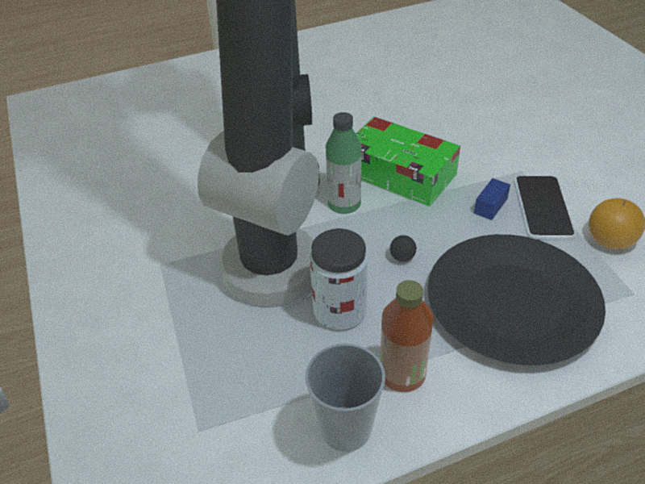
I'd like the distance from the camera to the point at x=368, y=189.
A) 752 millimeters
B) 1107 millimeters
B) 1107 millimeters
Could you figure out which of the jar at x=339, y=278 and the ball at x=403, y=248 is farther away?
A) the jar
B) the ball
B) the ball
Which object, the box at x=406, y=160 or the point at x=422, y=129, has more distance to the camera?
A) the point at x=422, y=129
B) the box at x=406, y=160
A) the point at x=422, y=129
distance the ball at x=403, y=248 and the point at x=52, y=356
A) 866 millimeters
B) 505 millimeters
B) 505 millimeters
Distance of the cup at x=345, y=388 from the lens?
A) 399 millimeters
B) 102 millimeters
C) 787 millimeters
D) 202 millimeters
C) 787 millimeters
